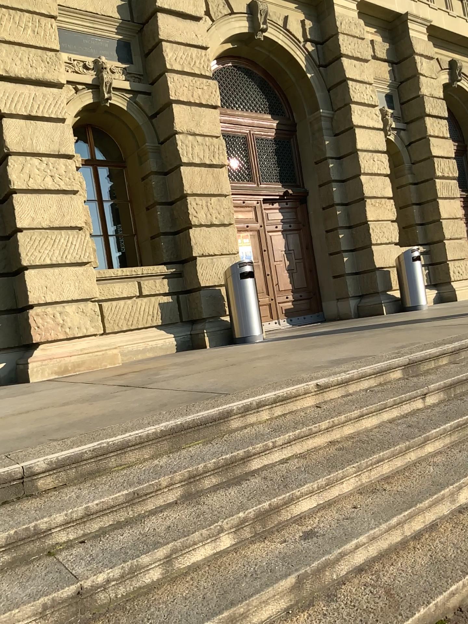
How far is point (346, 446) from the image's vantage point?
106 inches

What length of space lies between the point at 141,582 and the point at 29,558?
412 mm

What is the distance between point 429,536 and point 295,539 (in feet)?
1.96

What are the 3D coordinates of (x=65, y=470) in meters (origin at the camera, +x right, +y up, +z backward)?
(-0.74, -0.74, -2.30)

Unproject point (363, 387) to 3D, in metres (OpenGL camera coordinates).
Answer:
(0.86, -0.54, -3.42)

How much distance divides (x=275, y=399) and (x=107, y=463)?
1.12 meters

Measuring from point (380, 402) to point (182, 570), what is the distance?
1801mm

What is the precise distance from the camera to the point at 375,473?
2498mm

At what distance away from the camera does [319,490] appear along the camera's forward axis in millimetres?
2363

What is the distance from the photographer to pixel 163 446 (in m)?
2.55

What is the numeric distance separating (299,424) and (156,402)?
2.81 ft

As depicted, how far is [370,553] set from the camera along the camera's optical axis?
2.07 metres

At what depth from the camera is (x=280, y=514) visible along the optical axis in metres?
2.22

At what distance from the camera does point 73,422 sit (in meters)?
2.75

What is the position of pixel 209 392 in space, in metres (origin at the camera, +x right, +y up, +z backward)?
(-0.15, -0.54, -3.23)

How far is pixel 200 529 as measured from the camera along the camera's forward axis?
2008 mm

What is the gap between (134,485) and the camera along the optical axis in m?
2.23
